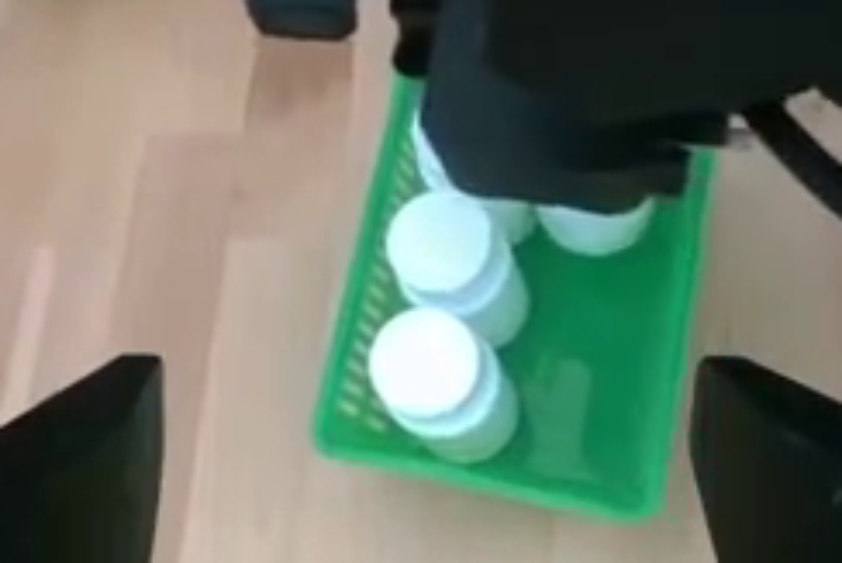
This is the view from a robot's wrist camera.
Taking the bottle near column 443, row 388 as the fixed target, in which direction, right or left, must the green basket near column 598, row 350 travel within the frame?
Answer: Left.
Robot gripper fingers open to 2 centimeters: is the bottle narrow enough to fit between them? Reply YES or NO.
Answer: NO.
